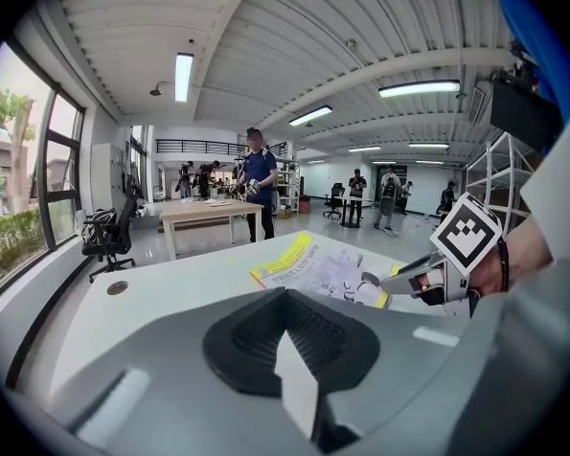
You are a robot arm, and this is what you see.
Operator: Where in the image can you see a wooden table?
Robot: (209, 208)
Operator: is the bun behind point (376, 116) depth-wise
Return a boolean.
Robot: I don't see a bun.
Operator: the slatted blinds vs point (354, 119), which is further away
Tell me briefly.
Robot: I don't see any slatted blinds in this image.
